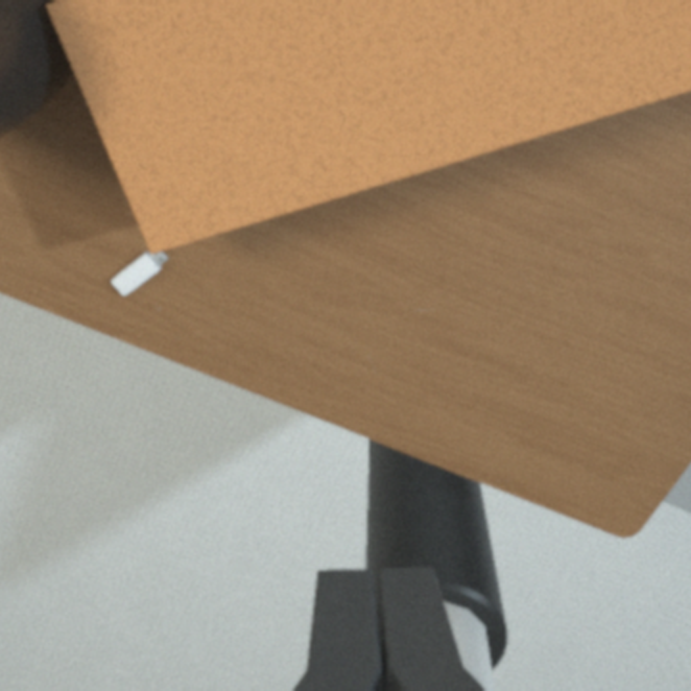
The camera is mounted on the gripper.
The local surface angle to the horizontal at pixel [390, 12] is 0°.
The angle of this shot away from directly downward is 25°.
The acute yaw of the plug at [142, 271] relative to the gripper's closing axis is 37°.
